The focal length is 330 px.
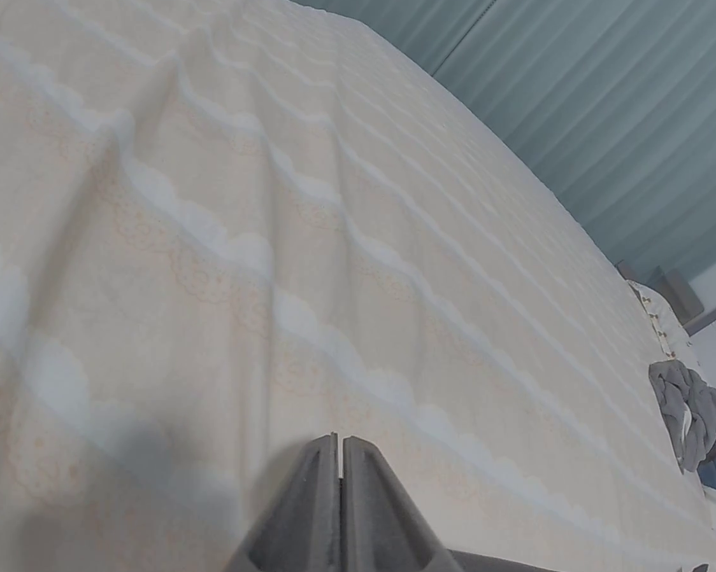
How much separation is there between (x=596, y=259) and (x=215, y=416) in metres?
1.047

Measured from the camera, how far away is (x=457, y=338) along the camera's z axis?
18.8 cm

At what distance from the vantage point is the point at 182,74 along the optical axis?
0.170 m

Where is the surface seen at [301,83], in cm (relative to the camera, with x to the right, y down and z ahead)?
(-5.0, -18.4, 26.7)

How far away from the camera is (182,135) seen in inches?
5.64

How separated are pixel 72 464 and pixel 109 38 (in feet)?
0.836

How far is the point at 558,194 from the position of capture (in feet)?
4.448

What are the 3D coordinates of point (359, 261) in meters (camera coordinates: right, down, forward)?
(0.001, -0.013, 0.172)

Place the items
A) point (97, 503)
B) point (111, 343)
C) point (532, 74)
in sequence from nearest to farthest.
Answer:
point (97, 503)
point (111, 343)
point (532, 74)

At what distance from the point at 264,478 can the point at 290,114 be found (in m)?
0.227

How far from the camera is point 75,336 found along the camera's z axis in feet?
0.246

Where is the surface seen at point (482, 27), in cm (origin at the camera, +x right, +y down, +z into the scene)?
(50.2, -100.2, 104.1)

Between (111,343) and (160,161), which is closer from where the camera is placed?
(111,343)

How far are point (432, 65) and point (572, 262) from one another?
109.0 cm

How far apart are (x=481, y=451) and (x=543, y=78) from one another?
1.470 metres

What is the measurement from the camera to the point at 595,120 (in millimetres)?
1110

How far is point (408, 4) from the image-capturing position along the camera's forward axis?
1066mm

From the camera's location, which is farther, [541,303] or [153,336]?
[541,303]

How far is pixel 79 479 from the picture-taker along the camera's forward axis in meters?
0.059

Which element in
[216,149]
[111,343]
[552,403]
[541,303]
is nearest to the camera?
[111,343]

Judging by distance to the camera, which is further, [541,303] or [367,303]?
[541,303]

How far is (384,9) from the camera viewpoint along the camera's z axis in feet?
3.624

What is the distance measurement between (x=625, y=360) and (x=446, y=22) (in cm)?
132.0
